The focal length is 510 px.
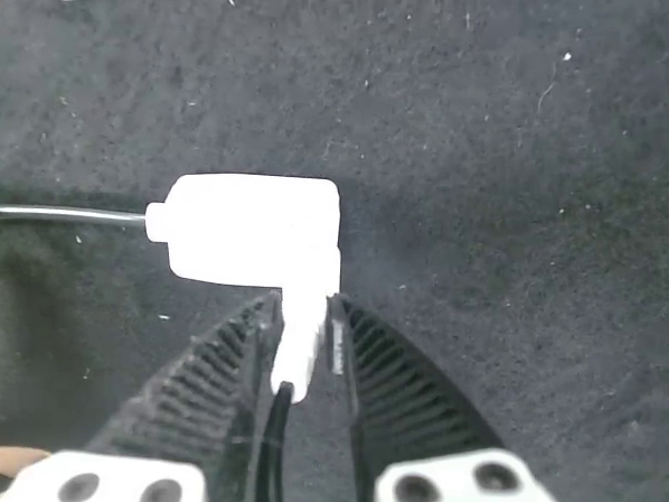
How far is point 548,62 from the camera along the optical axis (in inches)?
5.34

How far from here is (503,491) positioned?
2.98 inches

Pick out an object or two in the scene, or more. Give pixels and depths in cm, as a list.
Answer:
- black table [517,145]: 14.7 cm
- white outlet socket [253,230]: 14.3 cm
- white plug [304,343]: 12.7 cm

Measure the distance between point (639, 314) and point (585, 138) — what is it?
68 mm

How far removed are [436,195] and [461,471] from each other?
93 millimetres

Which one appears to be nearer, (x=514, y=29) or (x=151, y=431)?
(x=151, y=431)

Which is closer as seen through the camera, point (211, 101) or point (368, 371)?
point (368, 371)

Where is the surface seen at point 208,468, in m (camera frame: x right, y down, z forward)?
(-0.020, 0.034, 0.080)

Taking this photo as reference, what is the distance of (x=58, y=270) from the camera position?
0.568ft

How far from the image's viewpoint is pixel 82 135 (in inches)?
5.87

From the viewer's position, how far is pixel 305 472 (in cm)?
21.7

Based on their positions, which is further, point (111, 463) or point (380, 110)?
point (380, 110)

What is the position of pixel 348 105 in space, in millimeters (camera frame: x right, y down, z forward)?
(4, -41, 143)

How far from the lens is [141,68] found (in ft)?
0.46

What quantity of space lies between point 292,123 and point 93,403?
0.14 metres

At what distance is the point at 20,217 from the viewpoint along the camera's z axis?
163 mm

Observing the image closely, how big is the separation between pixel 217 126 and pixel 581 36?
0.332 ft

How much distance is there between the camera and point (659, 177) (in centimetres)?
15.0
